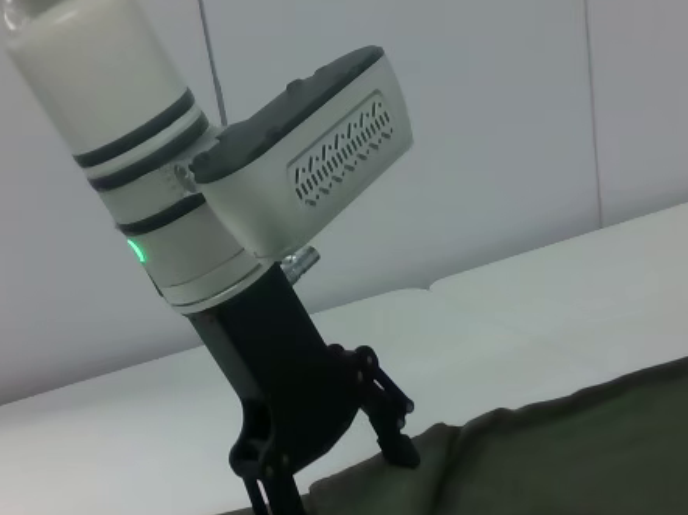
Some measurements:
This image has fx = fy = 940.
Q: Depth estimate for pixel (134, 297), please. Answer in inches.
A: I'd say 33.4 inches.
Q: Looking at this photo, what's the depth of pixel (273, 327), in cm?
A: I'd say 44.4 centimeters.
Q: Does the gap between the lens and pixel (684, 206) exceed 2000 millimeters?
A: Nope
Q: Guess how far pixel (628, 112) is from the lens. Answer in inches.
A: Looks like 39.3 inches.
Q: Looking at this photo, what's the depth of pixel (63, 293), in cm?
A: Maybe 82.4 centimeters.
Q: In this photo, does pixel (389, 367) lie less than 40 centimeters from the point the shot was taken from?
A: Nope
